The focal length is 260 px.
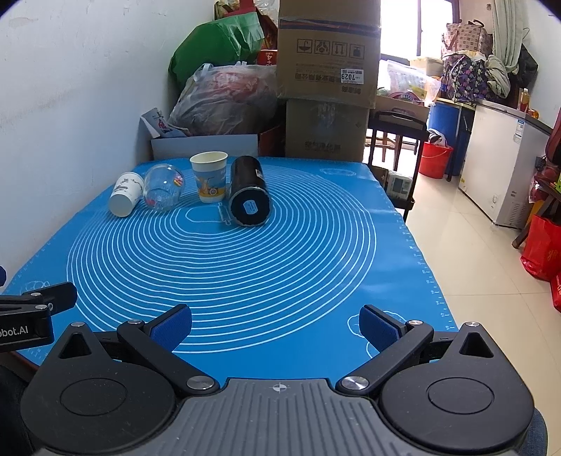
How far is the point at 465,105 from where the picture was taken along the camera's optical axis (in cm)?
147.6

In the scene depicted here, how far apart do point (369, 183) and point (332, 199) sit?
14.2cm

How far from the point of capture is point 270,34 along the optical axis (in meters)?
0.947

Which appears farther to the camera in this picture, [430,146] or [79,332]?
[430,146]

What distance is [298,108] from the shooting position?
675mm

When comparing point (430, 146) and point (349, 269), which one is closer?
point (349, 269)

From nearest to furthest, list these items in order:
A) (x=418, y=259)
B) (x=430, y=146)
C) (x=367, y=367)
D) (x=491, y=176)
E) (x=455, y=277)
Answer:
(x=367, y=367), (x=418, y=259), (x=455, y=277), (x=491, y=176), (x=430, y=146)

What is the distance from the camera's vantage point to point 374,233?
39.6 centimetres

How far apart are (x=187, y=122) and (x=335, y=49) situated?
19.09 inches

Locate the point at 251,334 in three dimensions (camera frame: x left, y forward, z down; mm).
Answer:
(28, 245, 85)

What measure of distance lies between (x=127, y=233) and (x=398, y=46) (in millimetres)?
3361

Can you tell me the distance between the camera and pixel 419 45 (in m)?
2.056

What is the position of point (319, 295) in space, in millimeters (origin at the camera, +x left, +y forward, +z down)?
(-44, 288, 55)

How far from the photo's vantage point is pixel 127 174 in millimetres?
446

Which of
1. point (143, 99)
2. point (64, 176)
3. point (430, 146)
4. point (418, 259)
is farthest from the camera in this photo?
point (430, 146)

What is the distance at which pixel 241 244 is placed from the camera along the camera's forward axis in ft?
1.207

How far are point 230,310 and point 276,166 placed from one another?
0.464m

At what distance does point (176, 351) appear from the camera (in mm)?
223

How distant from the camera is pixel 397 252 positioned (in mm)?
355

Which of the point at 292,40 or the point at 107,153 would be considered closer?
the point at 292,40

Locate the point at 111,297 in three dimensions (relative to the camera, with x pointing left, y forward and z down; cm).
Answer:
(20.9, 27.2, 6.3)

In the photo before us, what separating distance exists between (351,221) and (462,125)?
2.174 meters

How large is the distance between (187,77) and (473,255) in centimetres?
154.7
